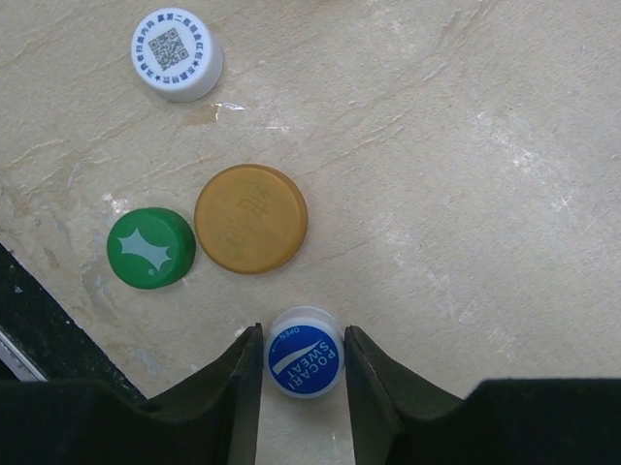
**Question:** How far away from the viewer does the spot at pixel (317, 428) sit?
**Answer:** Approximately 6.4 inches.

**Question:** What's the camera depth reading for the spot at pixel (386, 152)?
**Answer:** About 6.2 inches.

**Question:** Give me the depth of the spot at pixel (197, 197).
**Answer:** Estimated at 6.3 inches.

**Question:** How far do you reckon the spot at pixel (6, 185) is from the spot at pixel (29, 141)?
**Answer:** It's about 0.8 inches.

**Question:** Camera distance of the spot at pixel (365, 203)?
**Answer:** Somewhere near 6.2 inches.

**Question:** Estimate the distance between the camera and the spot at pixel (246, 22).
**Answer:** It's roughly 6.2 inches from the lens.

